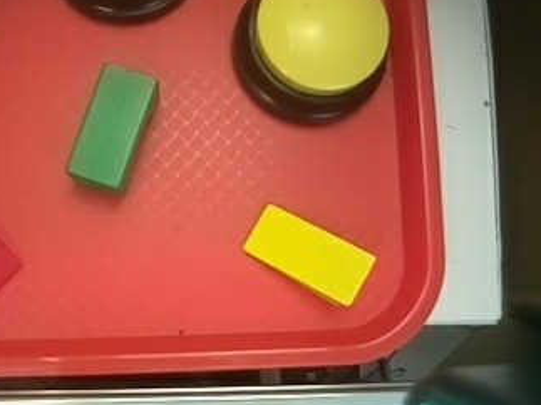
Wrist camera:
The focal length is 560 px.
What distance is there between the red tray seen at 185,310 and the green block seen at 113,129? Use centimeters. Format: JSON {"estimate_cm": 10.4}
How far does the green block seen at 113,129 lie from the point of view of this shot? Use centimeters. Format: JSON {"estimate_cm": 28.1}
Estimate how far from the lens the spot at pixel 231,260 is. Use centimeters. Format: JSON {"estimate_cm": 30.7}
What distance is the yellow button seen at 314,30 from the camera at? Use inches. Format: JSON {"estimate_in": 11.8}
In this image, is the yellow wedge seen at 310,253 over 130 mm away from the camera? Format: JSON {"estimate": true}
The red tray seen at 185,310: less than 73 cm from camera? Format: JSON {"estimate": true}
